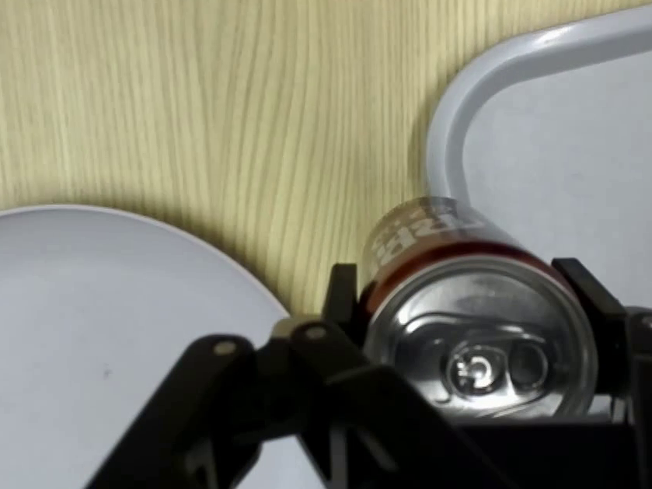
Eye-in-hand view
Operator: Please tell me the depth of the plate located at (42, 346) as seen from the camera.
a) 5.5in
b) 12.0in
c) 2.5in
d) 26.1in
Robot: b
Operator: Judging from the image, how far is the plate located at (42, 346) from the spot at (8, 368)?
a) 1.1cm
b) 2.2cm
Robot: b
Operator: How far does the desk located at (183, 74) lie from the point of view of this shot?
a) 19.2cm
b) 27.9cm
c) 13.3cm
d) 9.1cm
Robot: b
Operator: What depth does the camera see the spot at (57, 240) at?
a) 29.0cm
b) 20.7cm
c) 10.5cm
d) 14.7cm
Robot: a
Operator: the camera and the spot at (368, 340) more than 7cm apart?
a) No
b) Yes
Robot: b
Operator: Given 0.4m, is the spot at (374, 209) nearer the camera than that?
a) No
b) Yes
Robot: b
